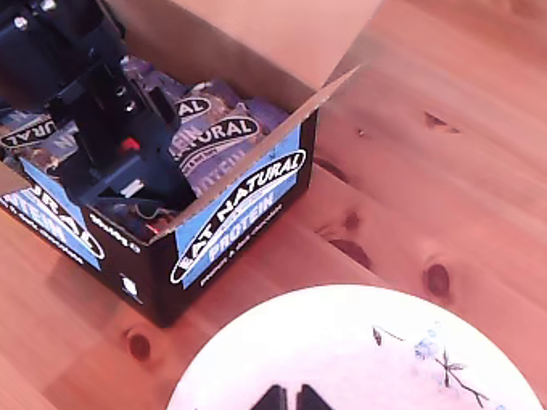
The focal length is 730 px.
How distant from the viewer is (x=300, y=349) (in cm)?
39.9

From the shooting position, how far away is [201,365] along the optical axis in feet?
1.212

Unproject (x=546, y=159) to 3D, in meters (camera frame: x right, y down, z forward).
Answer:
(0.191, -0.031, 0.512)

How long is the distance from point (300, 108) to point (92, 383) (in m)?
0.191

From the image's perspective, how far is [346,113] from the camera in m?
0.536

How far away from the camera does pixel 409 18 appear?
0.605 meters

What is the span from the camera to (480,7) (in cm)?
61.6

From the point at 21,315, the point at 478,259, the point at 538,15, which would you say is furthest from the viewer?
the point at 538,15

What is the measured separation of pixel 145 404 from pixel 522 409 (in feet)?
0.651

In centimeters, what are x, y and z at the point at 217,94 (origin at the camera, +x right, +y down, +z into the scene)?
(-3.5, -6.9, 46.2)

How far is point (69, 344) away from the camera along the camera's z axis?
0.414m

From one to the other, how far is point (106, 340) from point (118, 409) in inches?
1.72

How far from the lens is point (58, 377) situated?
40.2cm

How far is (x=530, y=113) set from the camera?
54.0cm

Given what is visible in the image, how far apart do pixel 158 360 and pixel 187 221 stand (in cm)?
10.2

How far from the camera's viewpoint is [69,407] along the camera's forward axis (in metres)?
0.391

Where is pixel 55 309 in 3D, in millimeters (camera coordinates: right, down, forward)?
(-129, 62, 429)

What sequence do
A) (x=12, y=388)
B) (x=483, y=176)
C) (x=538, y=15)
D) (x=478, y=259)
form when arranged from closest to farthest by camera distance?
(x=12, y=388) → (x=478, y=259) → (x=483, y=176) → (x=538, y=15)

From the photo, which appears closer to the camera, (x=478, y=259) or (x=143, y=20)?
(x=478, y=259)

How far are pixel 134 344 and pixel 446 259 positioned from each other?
0.654 ft

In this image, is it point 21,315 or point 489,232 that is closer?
point 21,315

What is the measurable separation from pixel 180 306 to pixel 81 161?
0.127 metres

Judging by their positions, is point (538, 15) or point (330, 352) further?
point (538, 15)
